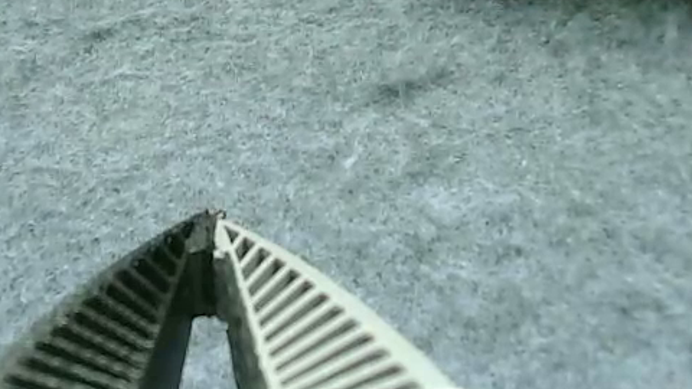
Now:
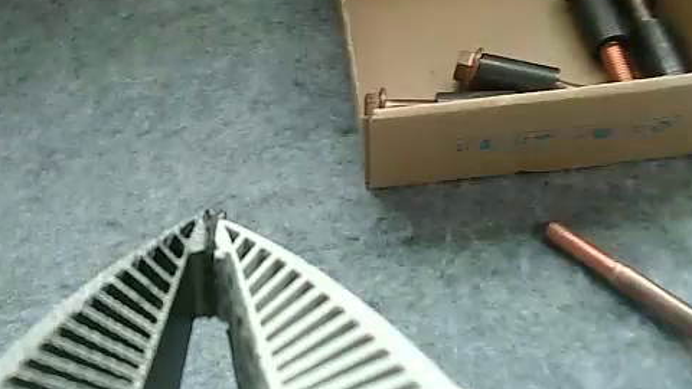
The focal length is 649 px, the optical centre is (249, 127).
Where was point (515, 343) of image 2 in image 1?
[643, 136]
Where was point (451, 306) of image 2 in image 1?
[557, 82]
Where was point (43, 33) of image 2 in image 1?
out of view
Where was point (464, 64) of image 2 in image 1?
out of view
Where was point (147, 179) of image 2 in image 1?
out of view
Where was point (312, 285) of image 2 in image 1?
on the gripper
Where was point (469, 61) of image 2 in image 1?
out of view
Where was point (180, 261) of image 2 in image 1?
on the gripper
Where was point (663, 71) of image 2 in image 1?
out of view
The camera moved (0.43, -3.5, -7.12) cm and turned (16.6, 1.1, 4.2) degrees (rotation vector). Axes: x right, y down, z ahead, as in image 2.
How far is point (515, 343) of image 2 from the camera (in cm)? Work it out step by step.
Match in image 1: (643, 136)
Lens distortion: small
Without the rotation = (643, 136) rotated by (-16.6, -1.1, -4.2) degrees = (648, 299)
Shift in x = 648 − 515 = 133 px
Pixels from centre = 648 − 249 = 399 px
Depth = (focal length × move right − pixels from centre × move ahead) / shift = (649 × 0.43 − 399 × (-7.12)) / 133 = (279.07 − (-2840.88)) / 133 = 3119.95 / 133 = 23.5 cm
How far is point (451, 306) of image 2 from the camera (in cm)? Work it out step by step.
Match in image 1: (557, 82)
Lens distortion: small
Without the rotation = (557, 82) rotated by (-16.6, -1.1, -4.2) degrees = (550, 249)
Shift in x = 550 − 451 = 99 px
Pixels from centre = 550 − 249 = 301 px
Depth = (focal length × move right − pixels from centre × move ahead) / shift = (649 × 0.43 − 301 × (-7.12)) / 99 = (279.07 − (-2143.12)) / 99 = 2422.19 / 99 = 24.5 cm
